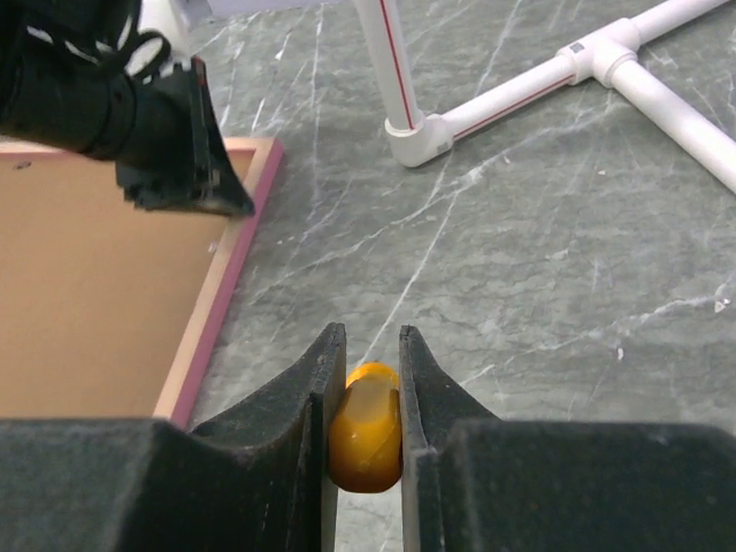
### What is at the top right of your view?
It is a frame of white plastic pipes joined by fittings.

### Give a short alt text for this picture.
Robot gripper holding an orange object over grey marble

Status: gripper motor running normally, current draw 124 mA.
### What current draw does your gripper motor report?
My gripper motor reports a current draw of 124 mA.

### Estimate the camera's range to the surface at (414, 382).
0.097 metres

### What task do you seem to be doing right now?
I seem to be holding a small orange object in my gripper and moving it over a grey marbled surface.

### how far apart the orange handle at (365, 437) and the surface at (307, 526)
0.026 metres

